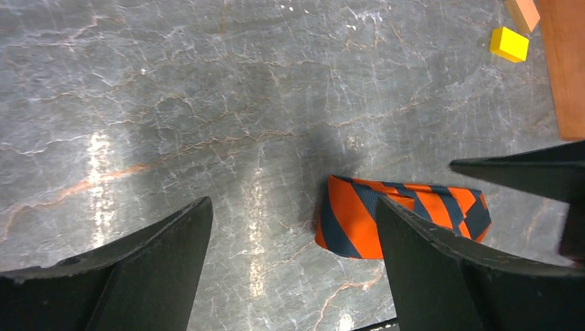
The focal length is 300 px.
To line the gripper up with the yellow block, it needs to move 24 cm to the right.
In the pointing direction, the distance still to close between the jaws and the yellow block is 23 cm.
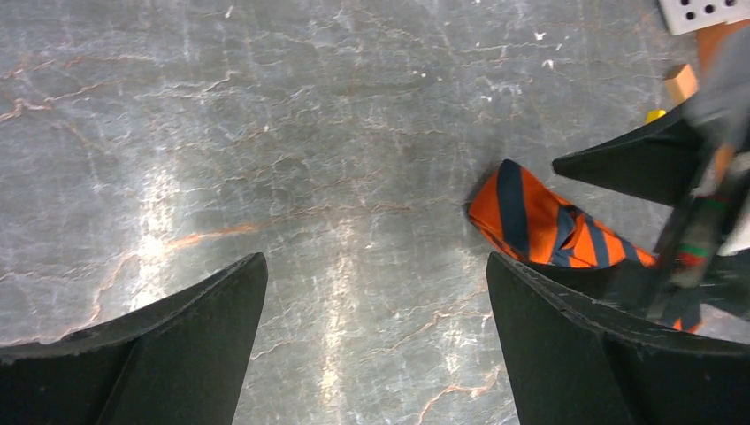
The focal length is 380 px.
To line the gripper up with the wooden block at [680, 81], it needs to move 30 cm to the right.
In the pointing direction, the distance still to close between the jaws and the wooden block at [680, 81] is 25 cm.
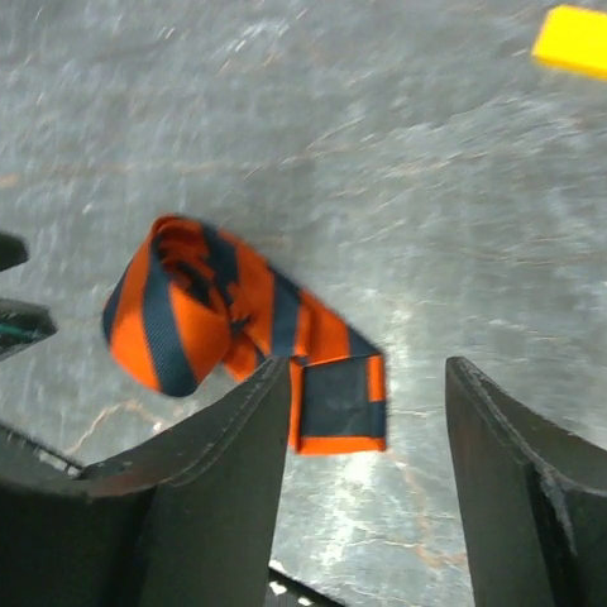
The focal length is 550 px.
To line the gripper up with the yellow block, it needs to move 11 cm to the right.
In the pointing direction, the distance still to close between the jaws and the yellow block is 18 cm.
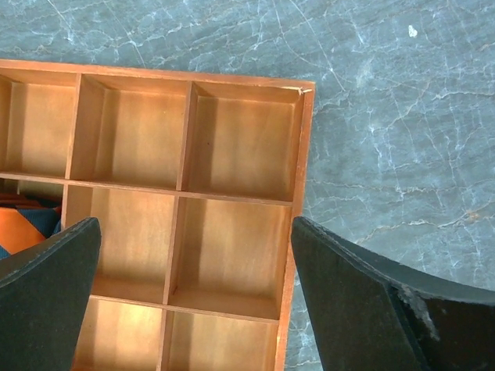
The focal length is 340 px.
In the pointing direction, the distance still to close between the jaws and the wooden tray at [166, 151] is 12 cm.
